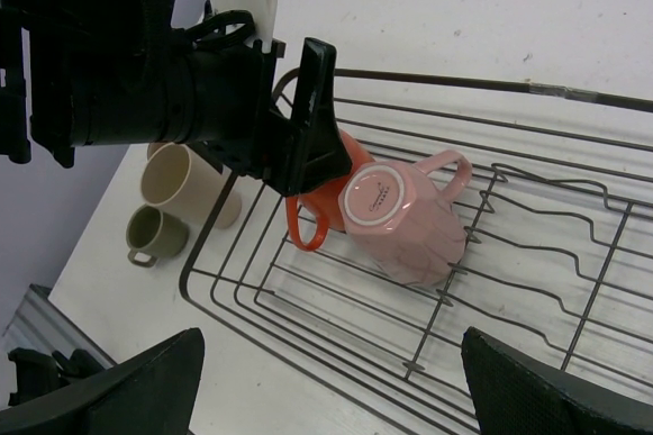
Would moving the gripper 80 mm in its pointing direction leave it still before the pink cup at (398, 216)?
yes

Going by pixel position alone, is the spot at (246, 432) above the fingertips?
No.

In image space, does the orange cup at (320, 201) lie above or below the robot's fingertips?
The orange cup at (320, 201) appears above the robot's fingertips in the 2D image.

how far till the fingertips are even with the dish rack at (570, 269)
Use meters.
0.155 m from the fingertips.

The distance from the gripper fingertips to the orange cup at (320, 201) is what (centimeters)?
About 27.0 cm.

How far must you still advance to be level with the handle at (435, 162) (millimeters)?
The handle at (435, 162): 210 mm.

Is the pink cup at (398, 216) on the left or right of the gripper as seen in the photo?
Right, as far as I can tell.

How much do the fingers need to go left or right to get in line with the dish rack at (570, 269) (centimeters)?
That's 19.8 cm to the right.

